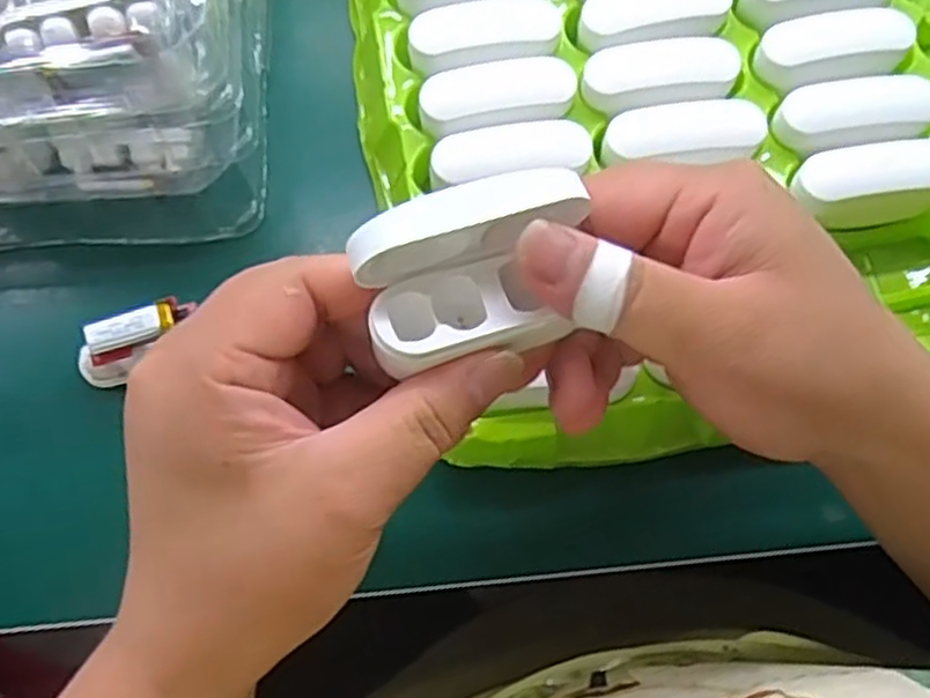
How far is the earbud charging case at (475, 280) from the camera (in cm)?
21.6
